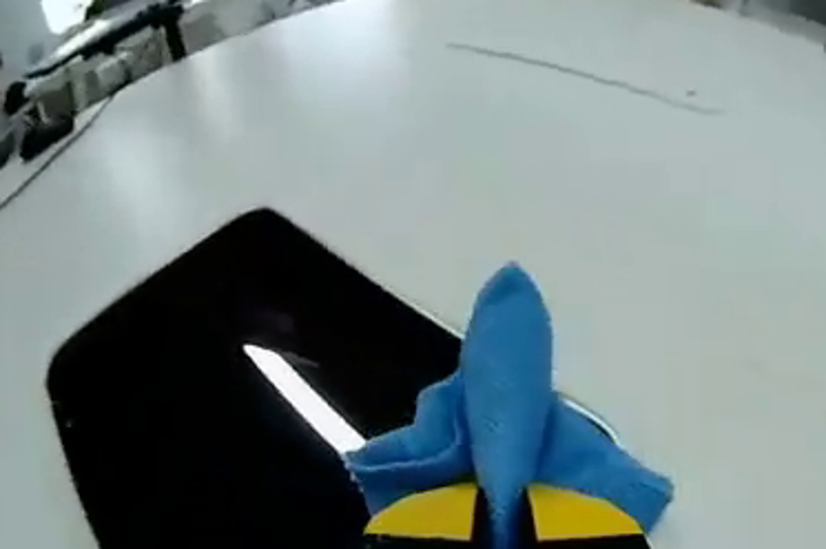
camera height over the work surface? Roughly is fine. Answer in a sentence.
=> The camera is at 14 centimeters.
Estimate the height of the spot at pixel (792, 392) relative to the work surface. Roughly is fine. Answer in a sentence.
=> It's 0 centimeters up.
